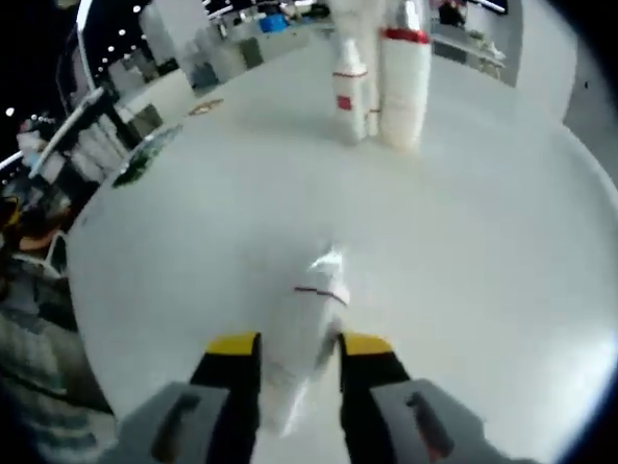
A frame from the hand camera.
Please tell me the depth of pixel (455, 268) as seen from the camera. (Unit: millimeters)

130

What's the distance to pixel (228, 78) from the camera position? (Unit: millimeters)

2682

How far is pixel (430, 88) from me, looking through this camera? (Unit: millimeters)

303

